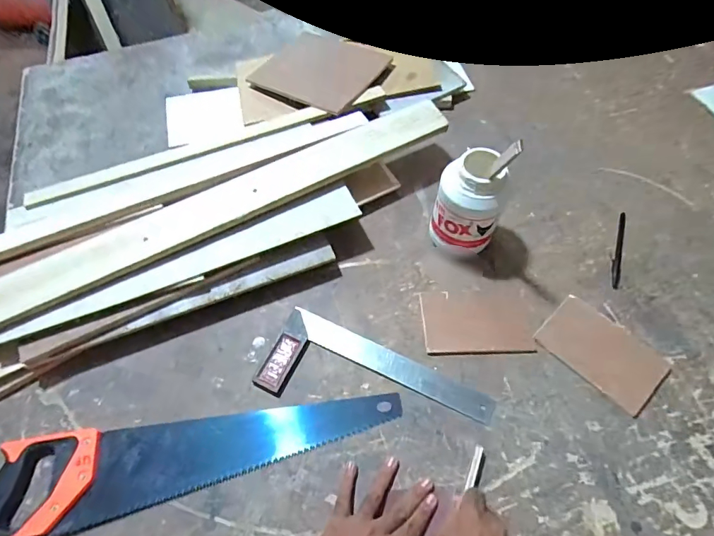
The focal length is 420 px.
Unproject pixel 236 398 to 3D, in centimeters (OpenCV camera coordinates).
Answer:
(-16.5, 17.7, 57.1)

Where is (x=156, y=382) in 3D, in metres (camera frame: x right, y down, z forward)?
(-0.280, 0.159, 0.581)

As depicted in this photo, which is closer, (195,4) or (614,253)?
(614,253)

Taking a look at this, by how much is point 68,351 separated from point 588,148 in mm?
913

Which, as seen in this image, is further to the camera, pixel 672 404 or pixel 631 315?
pixel 631 315

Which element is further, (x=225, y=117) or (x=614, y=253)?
(x=225, y=117)

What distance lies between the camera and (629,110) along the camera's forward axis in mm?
829

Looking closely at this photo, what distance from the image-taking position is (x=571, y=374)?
0.583 m

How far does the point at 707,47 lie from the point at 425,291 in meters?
0.863

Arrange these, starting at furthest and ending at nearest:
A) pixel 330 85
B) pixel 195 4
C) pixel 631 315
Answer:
pixel 195 4
pixel 330 85
pixel 631 315

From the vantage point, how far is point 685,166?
75.6 centimetres

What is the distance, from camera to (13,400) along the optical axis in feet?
1.859

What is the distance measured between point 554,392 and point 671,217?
377mm

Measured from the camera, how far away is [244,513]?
0.505 meters

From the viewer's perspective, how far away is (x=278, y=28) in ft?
3.262

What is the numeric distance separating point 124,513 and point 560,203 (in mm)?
771

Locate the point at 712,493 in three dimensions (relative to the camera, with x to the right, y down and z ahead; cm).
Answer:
(41.3, 26.2, 51.1)

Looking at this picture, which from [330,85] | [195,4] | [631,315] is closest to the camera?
[631,315]

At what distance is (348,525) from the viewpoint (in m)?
0.482

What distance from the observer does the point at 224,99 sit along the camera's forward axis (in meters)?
0.830

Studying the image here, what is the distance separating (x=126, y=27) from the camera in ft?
4.373

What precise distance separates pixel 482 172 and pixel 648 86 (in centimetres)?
56.6

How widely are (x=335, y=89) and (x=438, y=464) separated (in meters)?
0.640
